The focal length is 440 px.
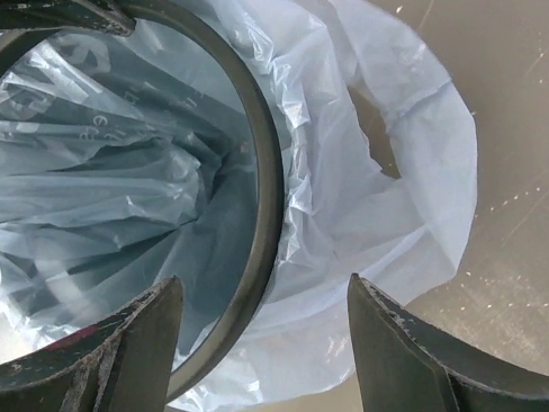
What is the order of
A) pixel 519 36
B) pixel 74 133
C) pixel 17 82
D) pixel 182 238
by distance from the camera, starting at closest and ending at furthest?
pixel 17 82 → pixel 74 133 → pixel 182 238 → pixel 519 36

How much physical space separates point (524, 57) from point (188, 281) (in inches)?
12.40

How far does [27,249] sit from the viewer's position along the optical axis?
9.46 inches

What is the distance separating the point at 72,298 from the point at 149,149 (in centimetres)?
12.9

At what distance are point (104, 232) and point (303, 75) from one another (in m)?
0.182

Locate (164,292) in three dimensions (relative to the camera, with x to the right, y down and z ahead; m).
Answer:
(-0.031, 0.024, 0.124)

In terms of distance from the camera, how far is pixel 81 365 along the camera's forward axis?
2.95 inches

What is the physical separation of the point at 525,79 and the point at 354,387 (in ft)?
0.989

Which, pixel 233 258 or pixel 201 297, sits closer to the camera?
pixel 201 297

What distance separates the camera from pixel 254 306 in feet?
0.545

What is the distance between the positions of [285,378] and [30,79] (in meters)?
0.208

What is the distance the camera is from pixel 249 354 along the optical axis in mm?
183

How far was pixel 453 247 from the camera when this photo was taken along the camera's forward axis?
0.761ft

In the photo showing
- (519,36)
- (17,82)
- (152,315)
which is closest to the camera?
(152,315)

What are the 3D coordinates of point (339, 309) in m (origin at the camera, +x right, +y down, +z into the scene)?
(0.028, 0.045, 0.190)

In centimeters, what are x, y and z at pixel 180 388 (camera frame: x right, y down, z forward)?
(-3.8, 7.3, 17.2)

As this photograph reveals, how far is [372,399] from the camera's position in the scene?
0.110 metres

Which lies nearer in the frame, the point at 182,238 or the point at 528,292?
the point at 182,238

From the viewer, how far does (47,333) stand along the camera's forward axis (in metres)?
0.217

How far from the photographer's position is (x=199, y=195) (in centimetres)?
33.5

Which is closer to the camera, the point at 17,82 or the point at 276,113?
the point at 276,113

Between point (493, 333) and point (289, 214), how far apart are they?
0.279 meters

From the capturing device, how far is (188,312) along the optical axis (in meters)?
0.243
